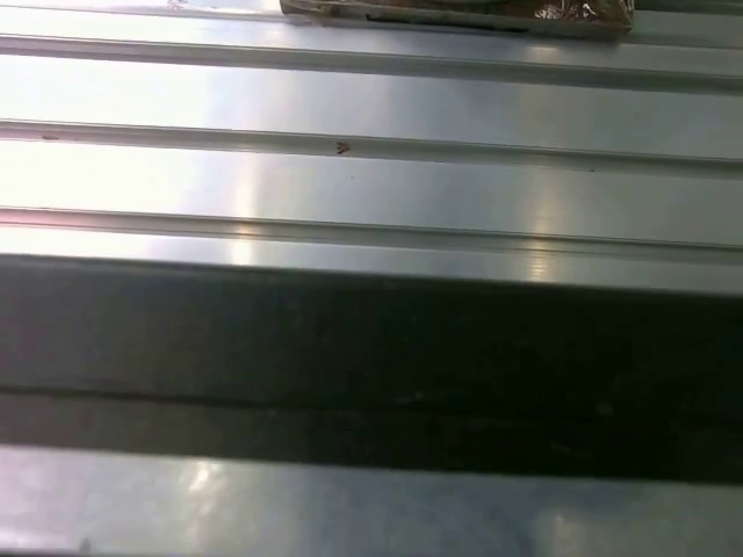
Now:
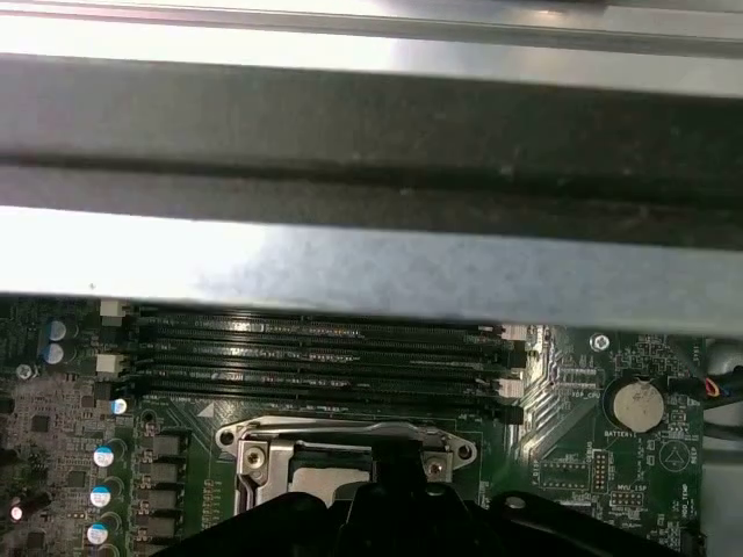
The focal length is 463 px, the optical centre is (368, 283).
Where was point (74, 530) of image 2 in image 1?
out of view
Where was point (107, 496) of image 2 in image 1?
out of view
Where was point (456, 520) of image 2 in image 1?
out of view
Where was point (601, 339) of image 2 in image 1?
hidden
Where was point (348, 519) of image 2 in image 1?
out of view
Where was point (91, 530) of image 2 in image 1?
out of view
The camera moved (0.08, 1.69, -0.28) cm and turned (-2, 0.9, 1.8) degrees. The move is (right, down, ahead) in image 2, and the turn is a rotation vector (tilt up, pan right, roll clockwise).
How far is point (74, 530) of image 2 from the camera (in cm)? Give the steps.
In image 1: out of view, so can't triangulate
Depth ≈ 17.9 cm
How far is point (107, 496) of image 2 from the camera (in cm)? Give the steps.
In image 1: out of view, so can't triangulate
Depth ≈ 17.2 cm
